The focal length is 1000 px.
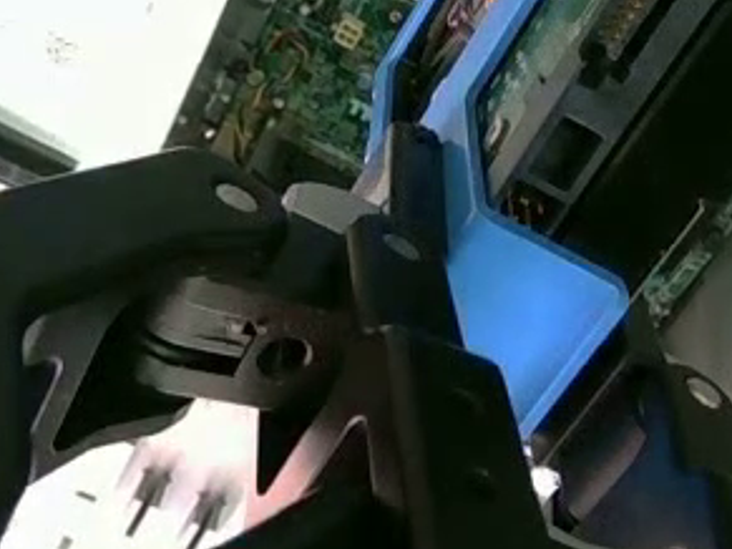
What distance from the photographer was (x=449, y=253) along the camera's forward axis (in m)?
0.129

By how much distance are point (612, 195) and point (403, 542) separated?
0.072 meters

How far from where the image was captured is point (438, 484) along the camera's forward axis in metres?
0.080

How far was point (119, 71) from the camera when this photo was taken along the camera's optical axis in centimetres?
31.6

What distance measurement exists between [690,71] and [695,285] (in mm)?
391

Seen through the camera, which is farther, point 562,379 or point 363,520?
point 562,379

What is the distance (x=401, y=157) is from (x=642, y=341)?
0.143 ft

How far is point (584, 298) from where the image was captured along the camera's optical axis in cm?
12.9

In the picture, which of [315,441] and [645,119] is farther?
[645,119]

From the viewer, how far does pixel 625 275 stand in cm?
13.6

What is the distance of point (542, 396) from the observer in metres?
0.136

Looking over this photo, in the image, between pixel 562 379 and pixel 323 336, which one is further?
pixel 562 379

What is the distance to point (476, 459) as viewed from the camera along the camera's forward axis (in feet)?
0.277

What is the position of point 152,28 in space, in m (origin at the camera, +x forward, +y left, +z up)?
(0.309, 0.065, 0.075)

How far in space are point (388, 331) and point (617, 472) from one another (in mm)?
45

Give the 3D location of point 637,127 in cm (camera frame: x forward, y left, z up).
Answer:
(12.9, -3.6, 1.9)

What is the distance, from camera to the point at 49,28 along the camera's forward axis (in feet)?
1.022

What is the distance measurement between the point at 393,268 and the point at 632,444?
0.129 ft

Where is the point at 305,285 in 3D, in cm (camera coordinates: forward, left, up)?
(10.9, 0.6, -0.1)

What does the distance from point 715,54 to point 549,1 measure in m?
0.035

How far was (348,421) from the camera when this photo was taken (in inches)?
3.76

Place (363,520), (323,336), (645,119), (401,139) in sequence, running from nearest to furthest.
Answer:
(363,520)
(323,336)
(645,119)
(401,139)

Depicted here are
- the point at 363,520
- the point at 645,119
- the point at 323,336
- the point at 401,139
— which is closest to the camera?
the point at 363,520
